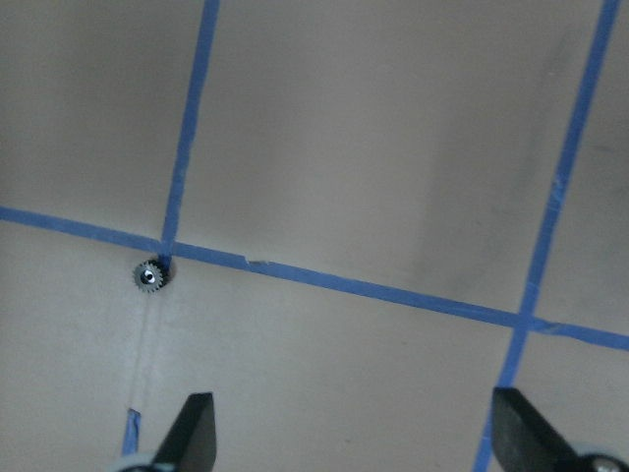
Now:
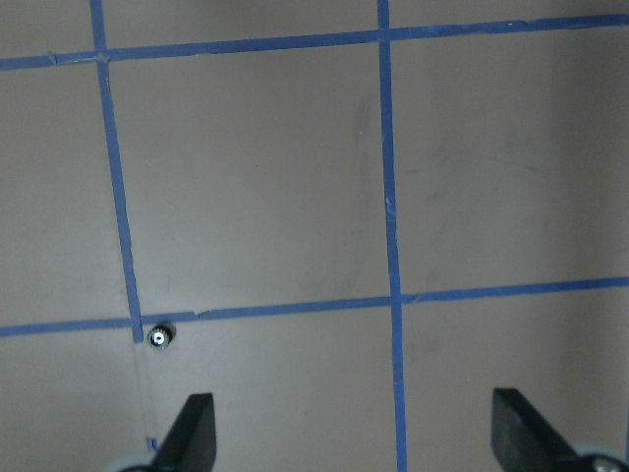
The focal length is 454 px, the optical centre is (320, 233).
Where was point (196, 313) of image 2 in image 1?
[247, 259]
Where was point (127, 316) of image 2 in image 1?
[156, 237]
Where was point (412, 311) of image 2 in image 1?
[540, 344]
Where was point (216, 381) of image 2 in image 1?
[245, 359]
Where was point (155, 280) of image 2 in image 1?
[207, 199]
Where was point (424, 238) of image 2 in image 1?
[590, 247]
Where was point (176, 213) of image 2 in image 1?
[262, 115]
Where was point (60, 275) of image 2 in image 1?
[84, 156]
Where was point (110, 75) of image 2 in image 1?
out of view
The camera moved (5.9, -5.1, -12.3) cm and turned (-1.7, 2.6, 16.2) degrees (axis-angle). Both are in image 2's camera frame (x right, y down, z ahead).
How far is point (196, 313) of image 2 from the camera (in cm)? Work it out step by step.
In image 1: (247, 259)
Lens distortion: small
Corrected for the turn = (247, 259) rotated by (1.7, -2.6, -16.2) degrees = (234, 268)
Disparity in y = 268 - 313 = -45 px
Pixels from centre = 268 - 233 = 35 px
Depth = (focal length * move down - pixels from centre * move ahead) / disparity = (454 * (-5.1) - 35 * (-12.3)) / (-45) = (-2315.4 - (-430.5)) / (-45) = -1884.9 / (-45) = 41.9 cm
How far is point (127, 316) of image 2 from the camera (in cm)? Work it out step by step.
In image 1: (156, 237)
Lens distortion: small
Corrected for the turn = (156, 237) rotated by (1.7, -2.6, -16.2) degrees = (139, 273)
Disparity in y = 273 - 316 = -43 px
Pixels from centre = 273 - 233 = 40 px
Depth = (focal length * move down - pixels from centre * move ahead) / disparity = (454 * (-5.1) - 40 * (-12.3)) / (-43) = (-2315.4 - (-492)) / (-43) = -1823.4 / (-43) = 42.4 cm
